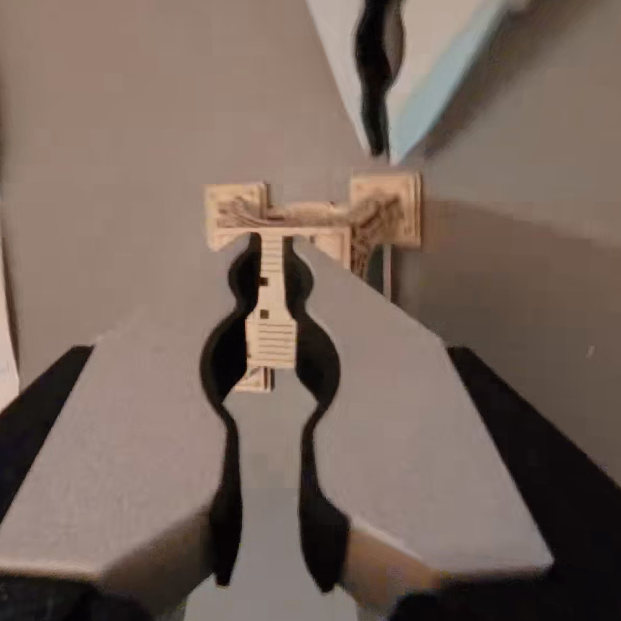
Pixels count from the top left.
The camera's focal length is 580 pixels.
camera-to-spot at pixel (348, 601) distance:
24.2 centimeters
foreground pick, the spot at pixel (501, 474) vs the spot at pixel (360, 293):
the spot at pixel (501, 474)
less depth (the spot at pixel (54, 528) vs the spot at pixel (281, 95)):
the spot at pixel (54, 528)
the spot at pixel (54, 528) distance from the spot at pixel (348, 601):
20.3 centimeters
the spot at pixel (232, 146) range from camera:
23.0 centimeters
